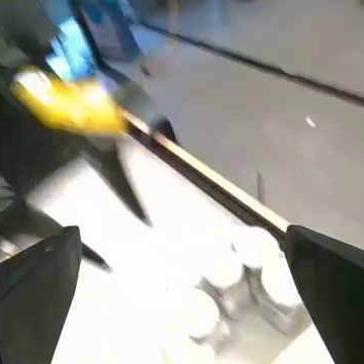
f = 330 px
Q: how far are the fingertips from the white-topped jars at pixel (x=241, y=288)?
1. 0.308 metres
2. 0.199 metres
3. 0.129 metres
1

